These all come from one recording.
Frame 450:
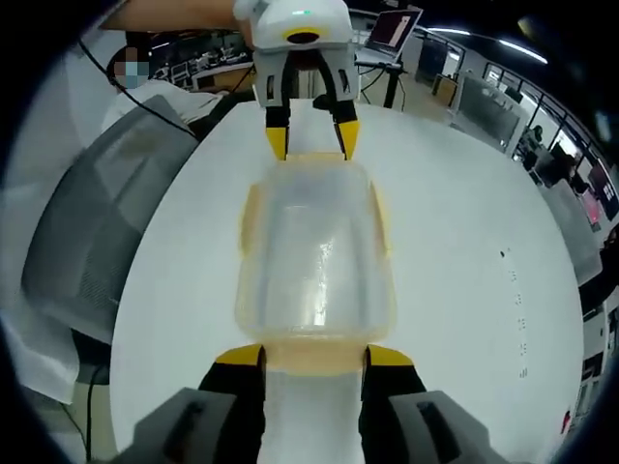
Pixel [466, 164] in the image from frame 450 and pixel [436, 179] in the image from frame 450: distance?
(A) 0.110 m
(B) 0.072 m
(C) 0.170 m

C

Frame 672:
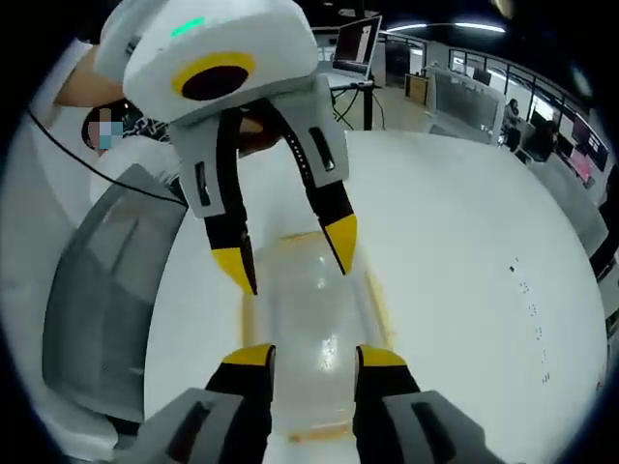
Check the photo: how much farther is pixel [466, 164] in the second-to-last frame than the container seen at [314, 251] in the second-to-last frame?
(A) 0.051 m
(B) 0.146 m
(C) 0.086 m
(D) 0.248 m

B

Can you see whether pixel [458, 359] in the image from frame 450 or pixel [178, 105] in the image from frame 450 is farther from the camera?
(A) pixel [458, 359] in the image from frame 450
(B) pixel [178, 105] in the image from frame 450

B

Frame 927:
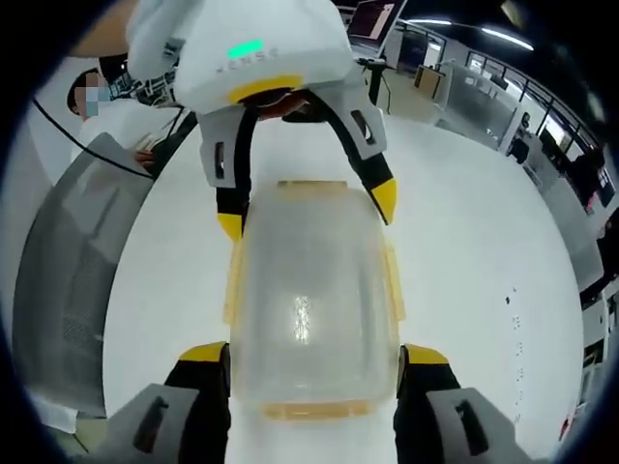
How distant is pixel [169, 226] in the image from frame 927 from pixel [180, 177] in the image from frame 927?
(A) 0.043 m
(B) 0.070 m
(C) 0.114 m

C

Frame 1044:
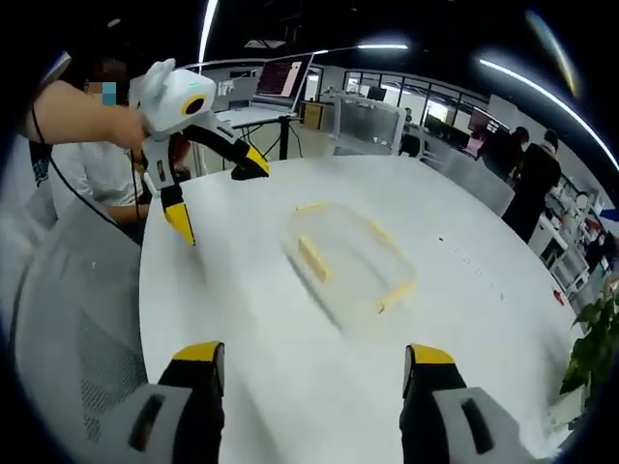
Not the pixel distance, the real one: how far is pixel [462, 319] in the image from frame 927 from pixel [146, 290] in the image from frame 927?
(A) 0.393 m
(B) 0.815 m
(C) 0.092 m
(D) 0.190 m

A

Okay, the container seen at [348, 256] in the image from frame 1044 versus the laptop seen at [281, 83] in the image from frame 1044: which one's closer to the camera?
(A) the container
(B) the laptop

A

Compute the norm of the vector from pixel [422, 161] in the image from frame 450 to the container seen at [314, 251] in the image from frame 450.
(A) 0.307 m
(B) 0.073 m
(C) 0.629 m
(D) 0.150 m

A

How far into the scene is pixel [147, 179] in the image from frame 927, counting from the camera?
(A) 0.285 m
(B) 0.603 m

A

